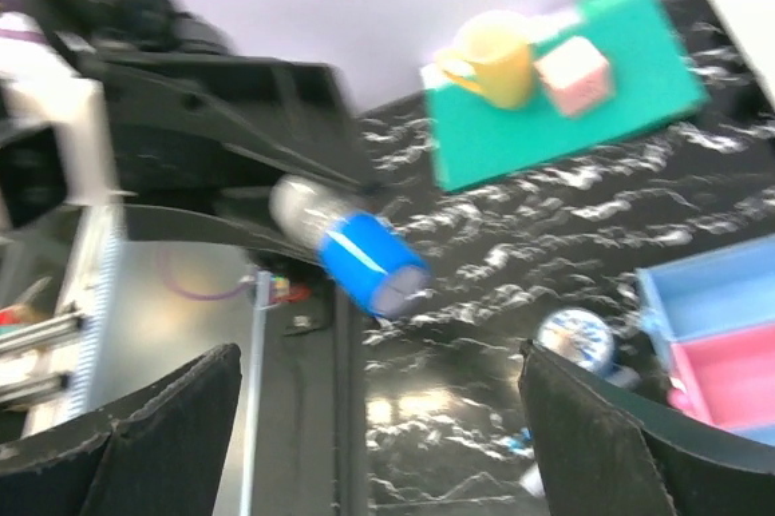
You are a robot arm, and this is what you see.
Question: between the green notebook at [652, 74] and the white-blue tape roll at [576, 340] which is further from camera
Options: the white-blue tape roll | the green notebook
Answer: the green notebook

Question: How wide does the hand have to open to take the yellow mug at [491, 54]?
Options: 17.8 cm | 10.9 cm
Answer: 10.9 cm

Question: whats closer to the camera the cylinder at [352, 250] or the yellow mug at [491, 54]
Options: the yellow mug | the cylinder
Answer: the cylinder

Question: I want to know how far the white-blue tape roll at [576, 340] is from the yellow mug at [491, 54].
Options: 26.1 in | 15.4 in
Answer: 15.4 in

